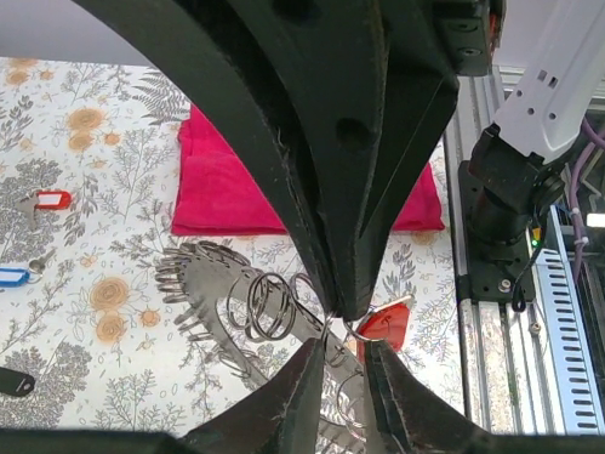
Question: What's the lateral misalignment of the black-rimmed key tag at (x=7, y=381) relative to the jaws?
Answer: Left: 31.9 cm

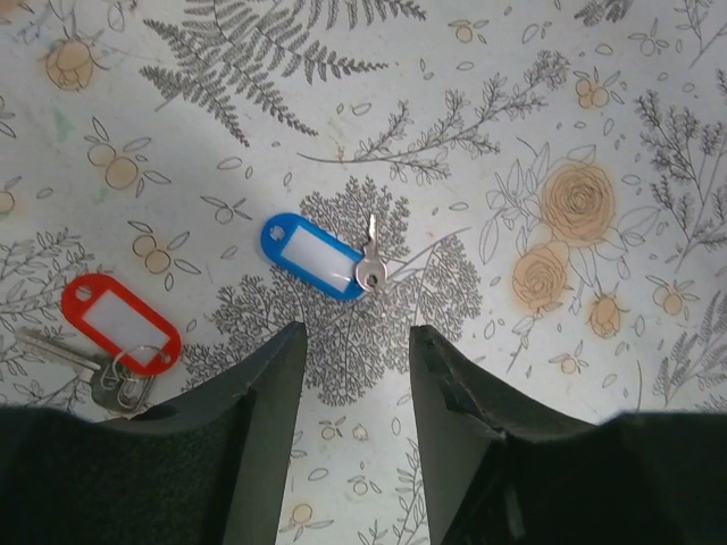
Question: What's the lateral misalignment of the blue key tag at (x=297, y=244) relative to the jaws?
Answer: Left: 2.4 cm

